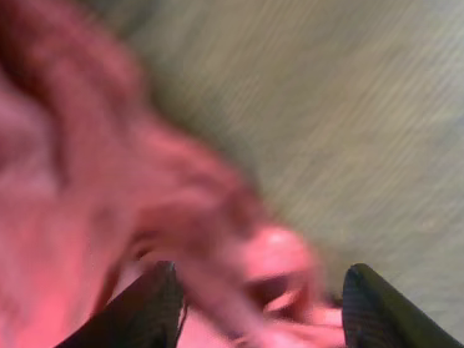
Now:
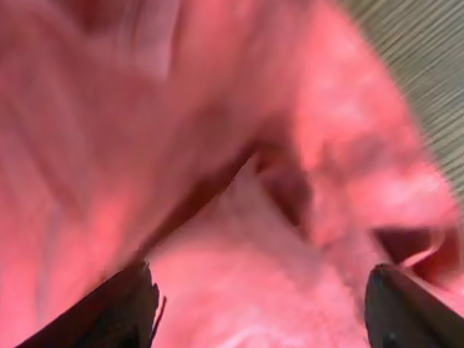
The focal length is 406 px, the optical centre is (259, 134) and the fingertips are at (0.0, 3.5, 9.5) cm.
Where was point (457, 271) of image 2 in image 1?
[316, 304]
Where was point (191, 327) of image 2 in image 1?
out of view
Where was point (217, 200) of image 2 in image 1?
[120, 284]
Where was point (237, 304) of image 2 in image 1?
out of view
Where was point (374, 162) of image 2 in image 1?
[229, 231]
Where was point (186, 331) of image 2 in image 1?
out of view
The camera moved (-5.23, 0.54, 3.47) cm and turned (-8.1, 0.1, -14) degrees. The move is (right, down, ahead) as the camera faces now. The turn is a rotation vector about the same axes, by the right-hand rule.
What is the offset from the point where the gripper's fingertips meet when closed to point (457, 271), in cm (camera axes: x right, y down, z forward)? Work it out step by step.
Same point in image 1: (316, 304)
Lens distortion: small
With the camera's turn undone = (316, 304) rotated by (8.1, -0.1, 14) degrees = (279, 248)
Parallax in x = 279 - 457 = -178 px
Pixels from centre = 279 - 259 = 20 px
Depth = (focal length * move right - pixels from centre * move ahead) / parallax = (406 * (-5.23) - 20 * 3.47) / (-178) = (-2123.38 - 69.4) / (-178) = -2192.78 / (-178) = 12.3 cm
Right of the camera = (x - centre x) * depth / focal length = (457 - 259) * 12.3 / 406 = 6.0 cm
Down from the camera = (y - centre y) * depth / focal length = (271 - 134) * 12.3 / 406 = 4.2 cm
Offset = (right, down, depth) - fingertips = (6.0, 4.2, 12.3) - (0.0, 3.5, 9.5) = (6.0, 0.7, 2.8) cm
Between the fingers? no
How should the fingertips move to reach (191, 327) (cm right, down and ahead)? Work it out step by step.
Same point in image 1: out of view, so can't triangulate
Depth ~ 16.5 cm
Right of the camera = (x - centre x) * depth / focal length = (191 - 259) * 16.5 / 406 = -2.8 cm
Down from the camera = (y - centre y) * depth / focal length = (327 - 134) * 16.5 / 406 = 7.8 cm
Offset = (right, down, depth) - fingertips = (-2.8, 7.8, 16.5) - (0.0, 3.5, 9.5) = (-2.8, 4.3, 7.0) cm
Between the fingers? no
